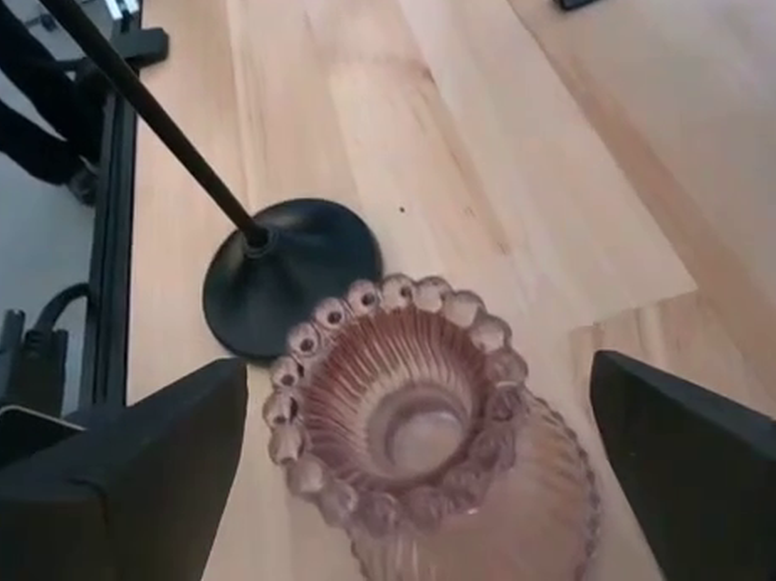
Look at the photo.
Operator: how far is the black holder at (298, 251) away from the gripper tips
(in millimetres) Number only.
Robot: 92
